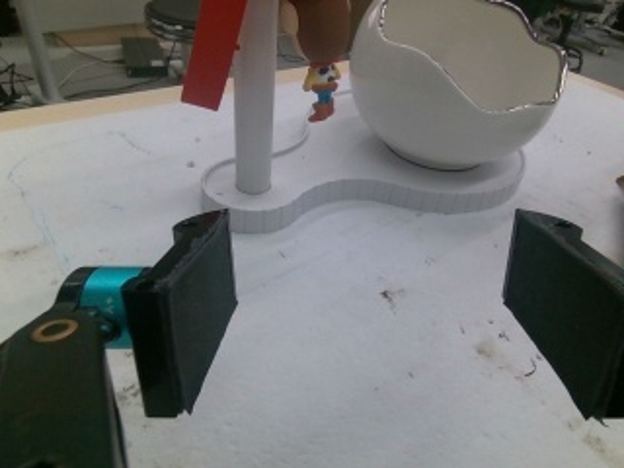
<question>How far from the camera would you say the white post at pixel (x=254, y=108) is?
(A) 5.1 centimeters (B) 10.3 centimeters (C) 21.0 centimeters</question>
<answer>C</answer>
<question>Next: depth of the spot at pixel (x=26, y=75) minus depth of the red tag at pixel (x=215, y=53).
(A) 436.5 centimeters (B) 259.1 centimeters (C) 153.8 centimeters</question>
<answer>C</answer>
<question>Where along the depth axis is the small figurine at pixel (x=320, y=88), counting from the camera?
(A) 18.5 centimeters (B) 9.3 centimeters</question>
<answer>A</answer>
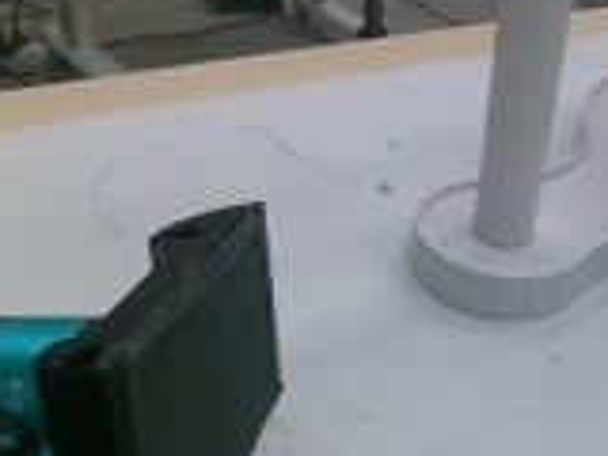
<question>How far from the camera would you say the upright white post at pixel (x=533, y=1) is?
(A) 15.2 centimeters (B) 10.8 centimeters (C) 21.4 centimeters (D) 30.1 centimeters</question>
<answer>C</answer>
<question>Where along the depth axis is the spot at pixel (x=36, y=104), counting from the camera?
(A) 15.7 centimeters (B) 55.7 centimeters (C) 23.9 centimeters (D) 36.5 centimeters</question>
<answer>D</answer>
